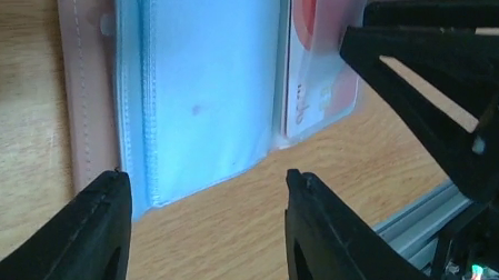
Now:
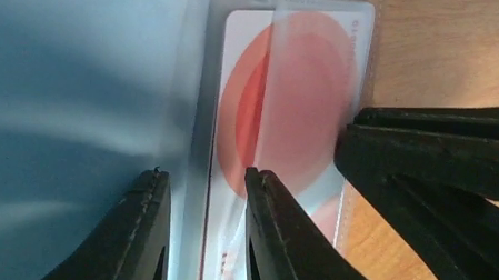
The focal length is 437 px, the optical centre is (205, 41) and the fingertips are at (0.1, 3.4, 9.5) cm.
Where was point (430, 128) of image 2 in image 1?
[404, 22]
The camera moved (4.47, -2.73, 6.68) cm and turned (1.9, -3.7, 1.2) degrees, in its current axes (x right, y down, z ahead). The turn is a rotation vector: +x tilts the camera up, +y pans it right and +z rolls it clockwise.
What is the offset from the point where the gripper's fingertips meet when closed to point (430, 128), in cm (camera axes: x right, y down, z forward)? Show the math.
In image 1: (404, 22)
Lens distortion: small
With the camera's turn undone = (404, 22) rotated by (-1.9, 3.7, -1.2) degrees = (439, 32)
Disparity in y = 32 - 128 = -96 px
Pixels from centre = 32 - 41 = -9 px
Depth = (focal length * move down - pixels from centre * move ahead) / disparity = (437 * (-2.73) - (-9) * 6.68) / (-96) = (-1193.01 - (-60.12)) / (-96) = -1132.89 / (-96) = 11.8 cm
Right of the camera = (x - centre x) * depth / focal length = (430 - 205) * 11.8 / 437 = 6.1 cm
Down from the camera = (y - centre y) * depth / focal length = (128 - 41) * 11.8 / 437 = 2.3 cm
Offset = (right, down, depth) - fingertips = (6.1, 2.3, 11.8) - (0.1, 3.4, 9.5) = (6.0, -1.1, 2.3) cm
Between the fingers? no
